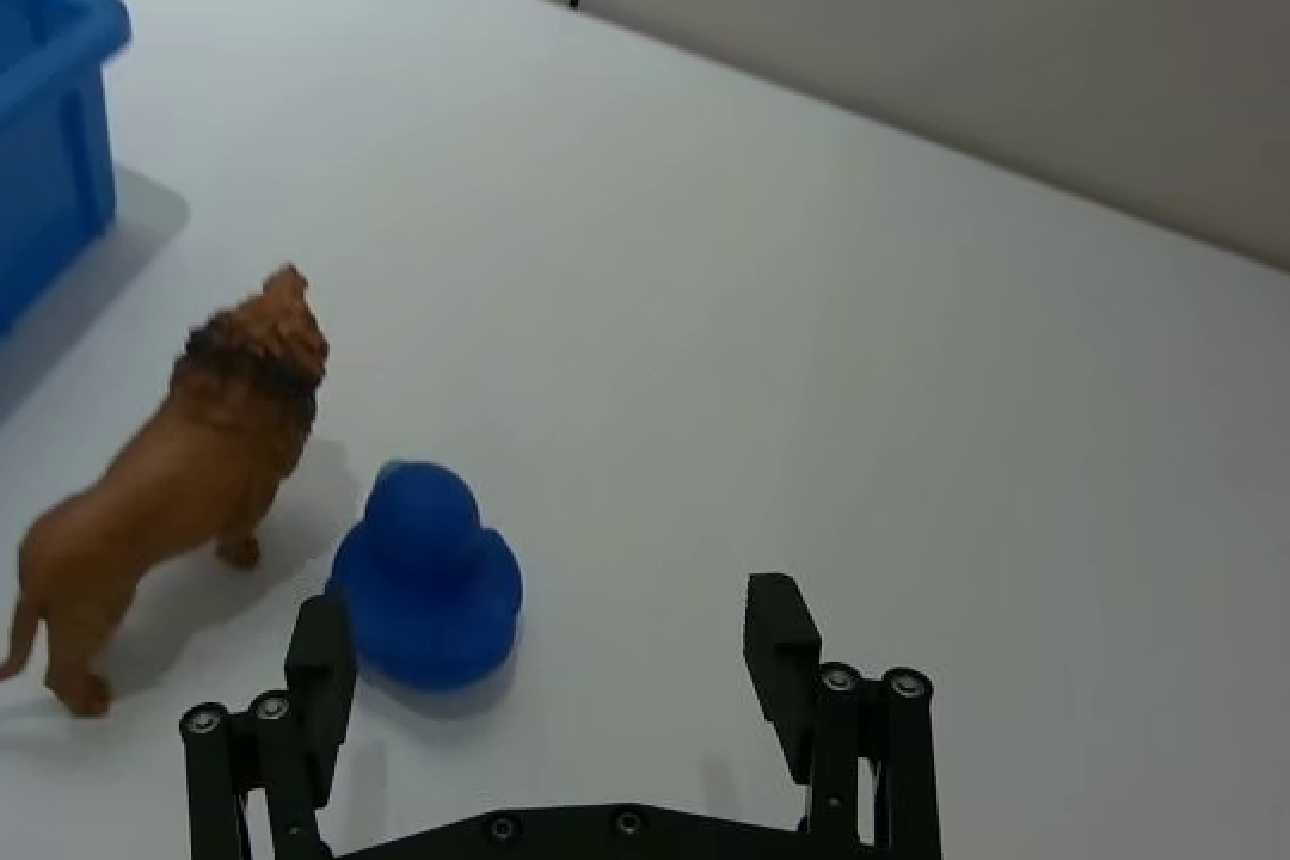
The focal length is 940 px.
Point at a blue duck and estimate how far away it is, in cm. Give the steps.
Pixel: (426, 576)
Edge pixels: (385, 676), (475, 497)
Size in the image = sqrt((475 - 385)^2 + (676 - 497)^2) = 200 px
True size ≈ 4.8 cm
Depth = focal length * true size / size in the image = 940 * 4.8 / 200 = 22.6 cm
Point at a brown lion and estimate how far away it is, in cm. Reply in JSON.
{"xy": [187, 490], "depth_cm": 20.3}
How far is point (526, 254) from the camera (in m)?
0.34
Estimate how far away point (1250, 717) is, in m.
0.28
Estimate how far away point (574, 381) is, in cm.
30.9
